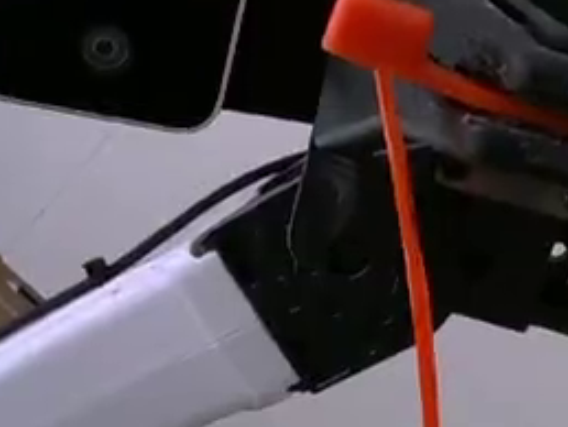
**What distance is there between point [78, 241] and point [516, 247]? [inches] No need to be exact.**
The distance is about 29 inches.

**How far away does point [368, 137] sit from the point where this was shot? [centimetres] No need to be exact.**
Depth: 12 centimetres.

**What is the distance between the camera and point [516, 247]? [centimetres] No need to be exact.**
16 centimetres, roughly.

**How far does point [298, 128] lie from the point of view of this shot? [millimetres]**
That's 808 millimetres.

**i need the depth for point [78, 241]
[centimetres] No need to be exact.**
Looks like 87 centimetres.

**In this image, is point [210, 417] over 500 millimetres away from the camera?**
Nope

